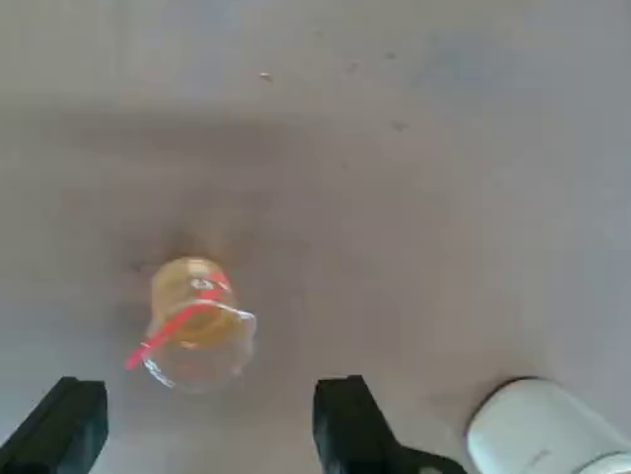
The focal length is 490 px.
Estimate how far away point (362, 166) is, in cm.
42.4
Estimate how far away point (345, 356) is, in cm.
49.1
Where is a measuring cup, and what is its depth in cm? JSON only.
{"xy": [197, 347], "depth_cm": 40.7}
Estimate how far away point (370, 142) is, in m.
0.417
